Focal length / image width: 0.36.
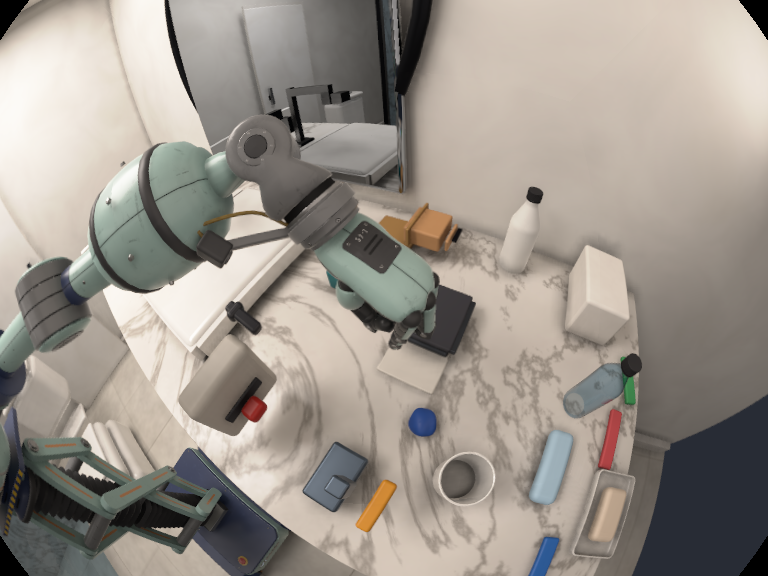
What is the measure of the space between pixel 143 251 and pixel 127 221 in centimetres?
2.6

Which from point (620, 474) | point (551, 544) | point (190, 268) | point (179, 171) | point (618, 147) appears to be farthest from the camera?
point (618, 147)

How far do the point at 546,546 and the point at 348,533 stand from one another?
313 mm

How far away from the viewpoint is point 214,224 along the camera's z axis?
0.184m

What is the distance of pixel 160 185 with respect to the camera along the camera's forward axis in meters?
0.138

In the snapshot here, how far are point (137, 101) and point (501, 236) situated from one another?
226.0 cm

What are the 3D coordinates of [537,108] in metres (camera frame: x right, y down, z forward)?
(0.300, -0.350, 0.399)

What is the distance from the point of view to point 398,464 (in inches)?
14.59

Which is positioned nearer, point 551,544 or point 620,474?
point 551,544

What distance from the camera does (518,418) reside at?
39.7 centimetres

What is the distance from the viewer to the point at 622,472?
286 mm

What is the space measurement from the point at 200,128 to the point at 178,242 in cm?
126.2

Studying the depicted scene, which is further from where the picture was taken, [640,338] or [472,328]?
[640,338]

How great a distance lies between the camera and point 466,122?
1.644 feet

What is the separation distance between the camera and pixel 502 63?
0.366 meters

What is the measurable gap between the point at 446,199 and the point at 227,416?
669mm

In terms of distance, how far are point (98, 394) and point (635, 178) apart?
316.5 cm

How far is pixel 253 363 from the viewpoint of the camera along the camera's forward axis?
13.33 inches

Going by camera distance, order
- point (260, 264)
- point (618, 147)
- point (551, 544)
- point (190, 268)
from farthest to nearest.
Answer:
point (260, 264), point (618, 147), point (551, 544), point (190, 268)

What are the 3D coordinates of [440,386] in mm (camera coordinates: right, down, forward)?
(98, 171, 451)

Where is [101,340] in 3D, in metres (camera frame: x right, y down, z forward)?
(-2.127, 0.395, 1.260)

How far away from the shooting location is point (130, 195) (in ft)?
0.424

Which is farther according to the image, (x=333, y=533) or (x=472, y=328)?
(x=472, y=328)
